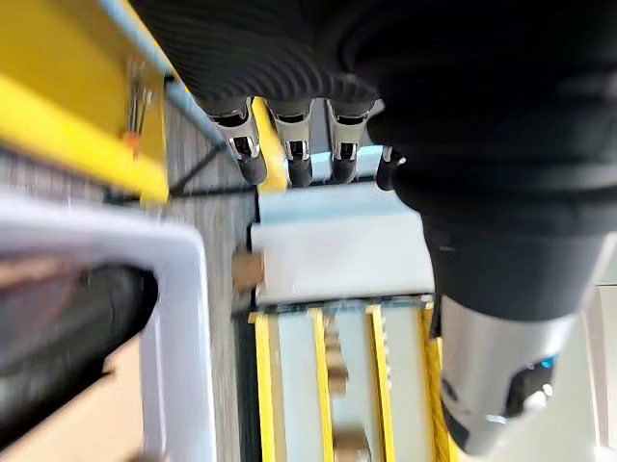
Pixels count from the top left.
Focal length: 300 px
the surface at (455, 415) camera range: 0.08 metres.
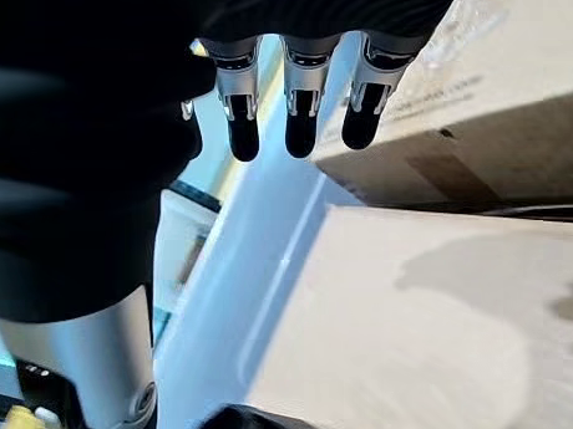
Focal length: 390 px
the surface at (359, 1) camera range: 0.08 metres.
